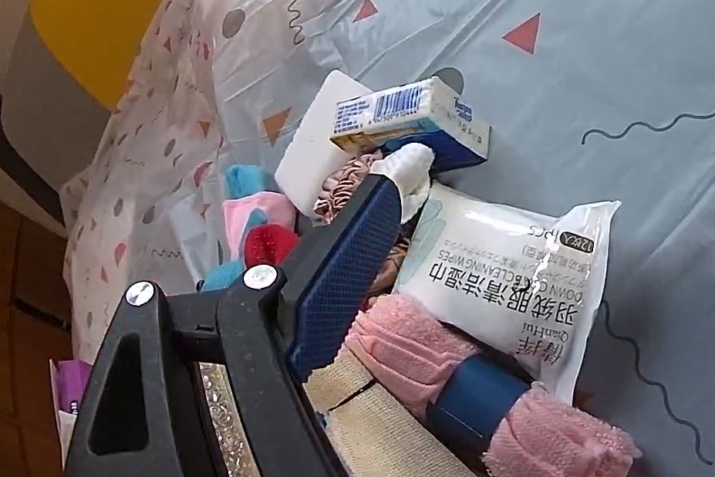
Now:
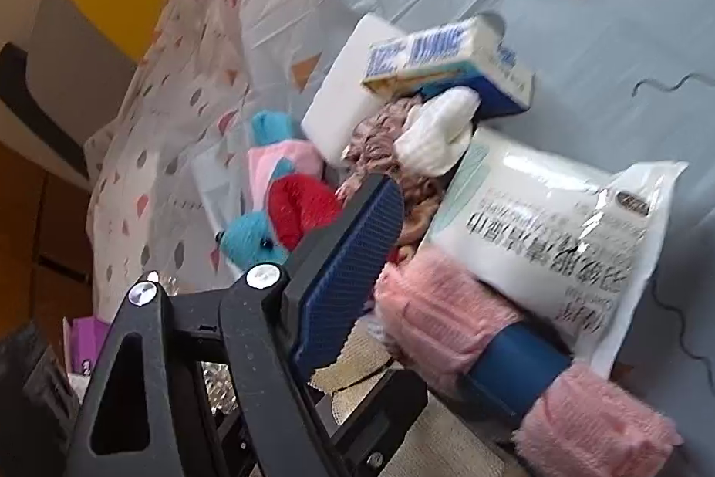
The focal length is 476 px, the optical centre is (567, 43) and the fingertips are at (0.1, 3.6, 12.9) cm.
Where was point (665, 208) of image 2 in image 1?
[605, 244]
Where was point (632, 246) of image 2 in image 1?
[580, 282]
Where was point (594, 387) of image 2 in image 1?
[553, 406]
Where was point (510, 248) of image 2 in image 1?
[469, 291]
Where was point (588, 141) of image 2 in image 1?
[540, 189]
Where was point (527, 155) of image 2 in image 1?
[480, 207]
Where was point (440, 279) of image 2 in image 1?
[403, 317]
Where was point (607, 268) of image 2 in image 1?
[559, 303]
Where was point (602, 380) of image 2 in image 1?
[563, 404]
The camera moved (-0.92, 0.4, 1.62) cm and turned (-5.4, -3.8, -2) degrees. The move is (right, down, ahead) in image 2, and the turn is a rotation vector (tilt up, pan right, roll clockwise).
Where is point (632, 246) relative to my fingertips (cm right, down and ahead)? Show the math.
Match in image 1: (580, 282)
Lens distortion: too large to triangulate
Depth ~ 15.9 cm
Right of the camera ~ 2.3 cm
Down from the camera ~ 7.3 cm
Offset = (right, down, depth) - fingertips = (2.3, 7.3, 15.9) - (0.1, 3.6, 12.9) = (2.2, 3.7, 3.0) cm
Between the fingers? no
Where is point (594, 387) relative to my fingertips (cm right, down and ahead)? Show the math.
Match in image 1: (553, 406)
Lens distortion: too large to triangulate
Depth ~ 12.8 cm
Right of the camera ~ 0.9 cm
Down from the camera ~ 11.4 cm
Offset = (right, down, depth) - fingertips = (0.9, 11.4, 12.8) - (0.1, 3.6, 12.9) = (0.8, 7.8, -0.1) cm
Between the fingers? no
